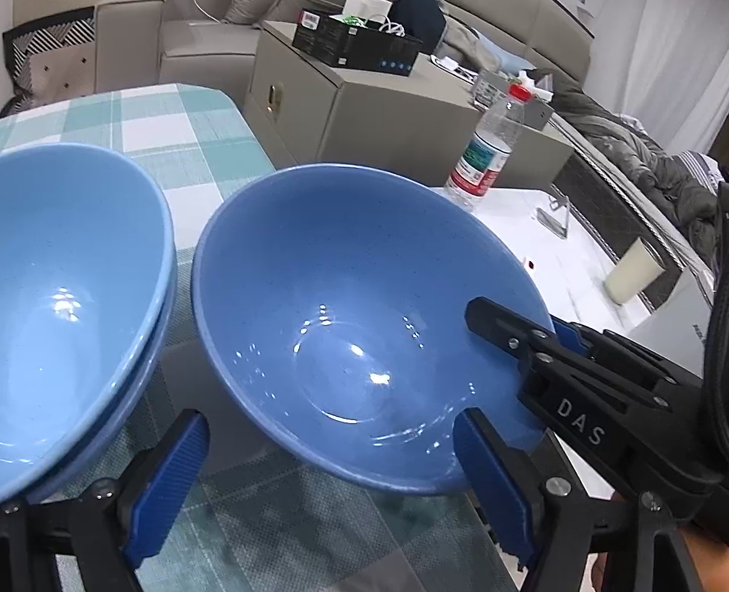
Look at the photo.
Which one is closer to the lens, the spot at 365,451 or the spot at 207,47, in this image?
the spot at 365,451
Hey, which is nearer the camera, the spot at 267,179 or the spot at 215,231?
the spot at 215,231
Is it the case that the spot at 153,121 lies farther from the camera than the spot at 90,298? Reply YES or NO.
YES
The spot at 447,102 — depth? Give it in inches. Round it.
approximately 21 inches
